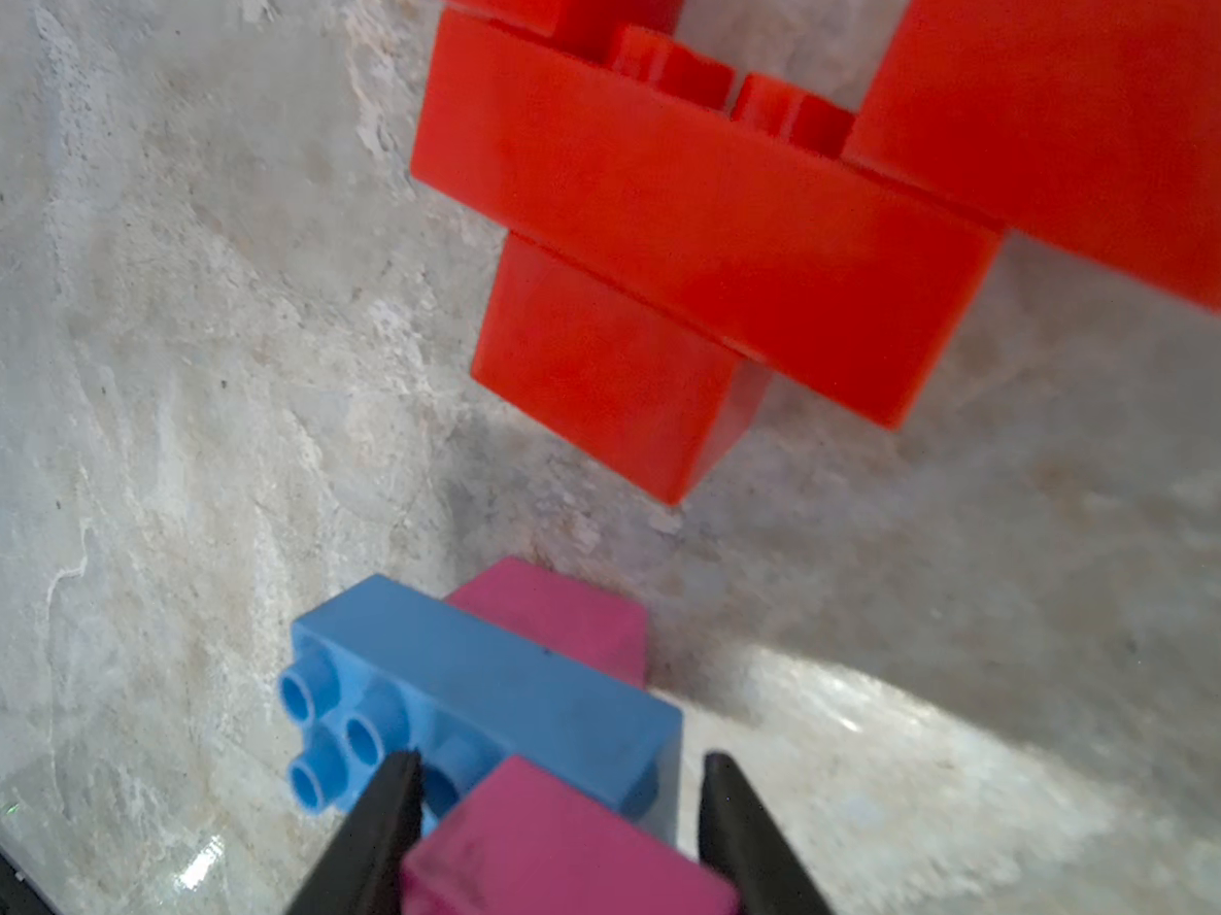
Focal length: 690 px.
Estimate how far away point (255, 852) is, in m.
0.22
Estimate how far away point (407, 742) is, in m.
0.10
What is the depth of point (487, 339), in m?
0.09
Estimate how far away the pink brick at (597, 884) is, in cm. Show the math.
Real size: about 3.5 cm
Edge pixels: (402, 884), (730, 884)
Size in the image = 730 - 402 = 328 px
Distance = focal length * real size / size in the image = 690 * 3.5 / 328 = 7.4 cm
